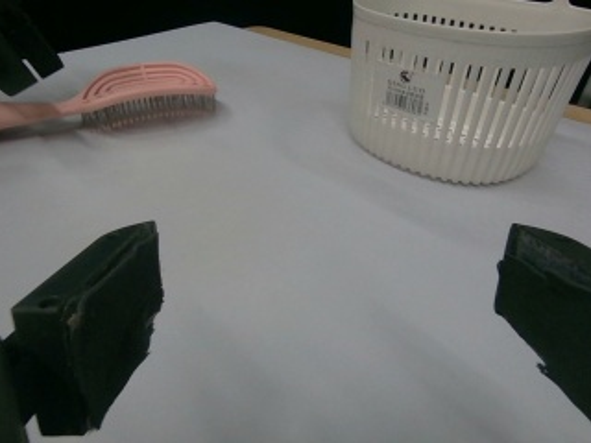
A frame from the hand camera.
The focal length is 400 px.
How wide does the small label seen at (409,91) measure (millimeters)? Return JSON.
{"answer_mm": 25}
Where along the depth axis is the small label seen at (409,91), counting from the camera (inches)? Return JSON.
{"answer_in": 10.1}
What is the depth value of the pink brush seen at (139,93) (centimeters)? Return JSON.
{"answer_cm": 33.7}
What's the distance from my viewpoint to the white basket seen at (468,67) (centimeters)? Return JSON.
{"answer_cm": 22.9}
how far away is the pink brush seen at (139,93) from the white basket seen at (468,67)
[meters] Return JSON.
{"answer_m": 0.253}
